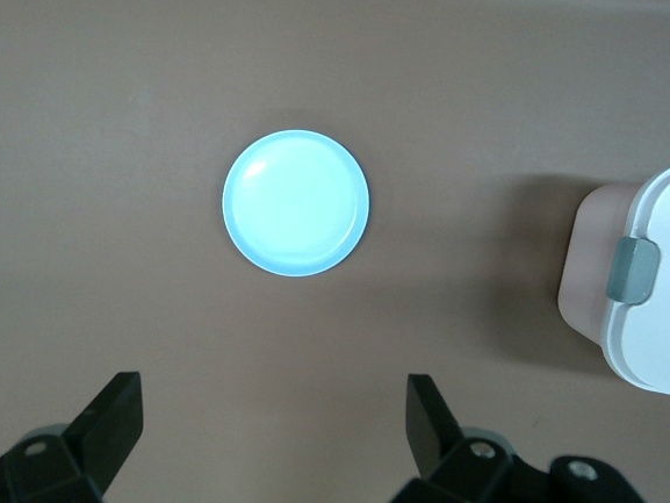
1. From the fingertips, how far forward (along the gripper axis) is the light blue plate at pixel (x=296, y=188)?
427 millimeters
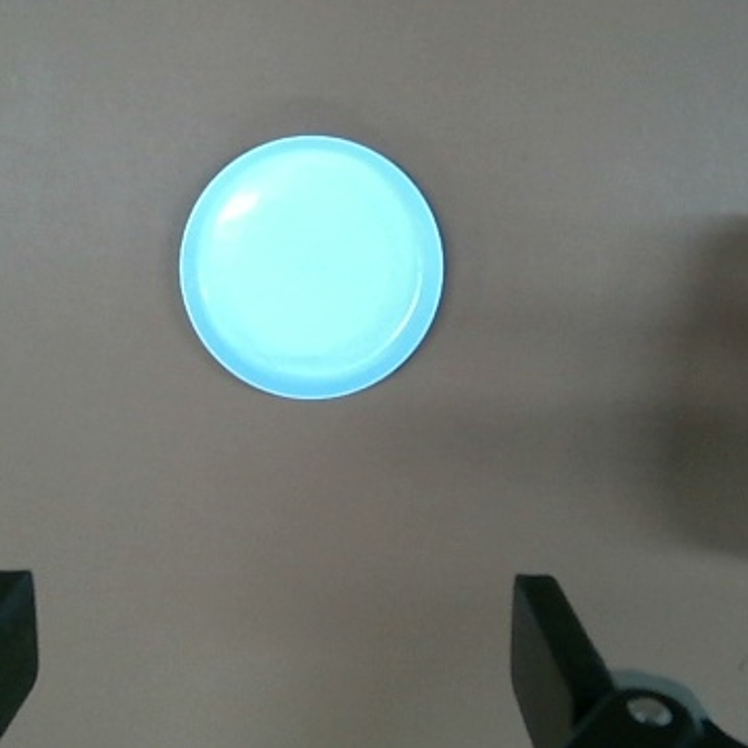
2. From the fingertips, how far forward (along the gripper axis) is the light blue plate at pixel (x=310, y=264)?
426 millimeters
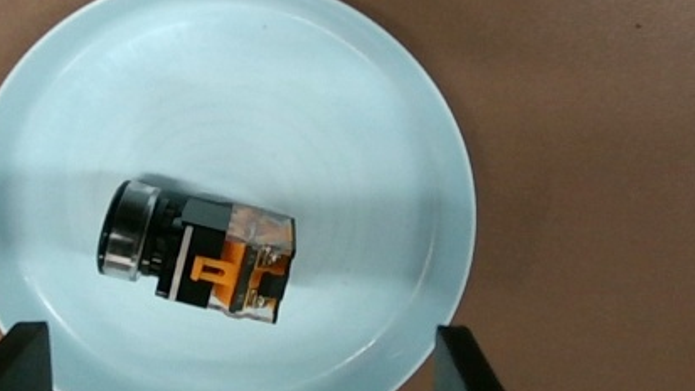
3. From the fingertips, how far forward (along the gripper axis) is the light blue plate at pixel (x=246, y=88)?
83 millimeters
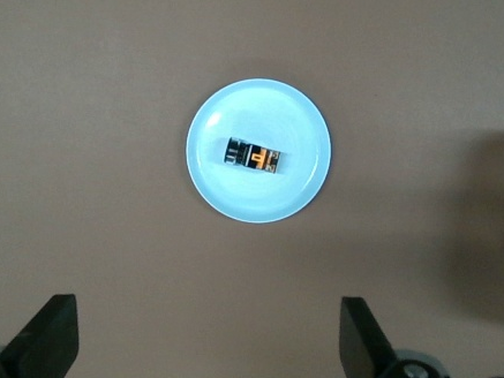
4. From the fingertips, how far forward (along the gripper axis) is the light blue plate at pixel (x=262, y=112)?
432 millimeters
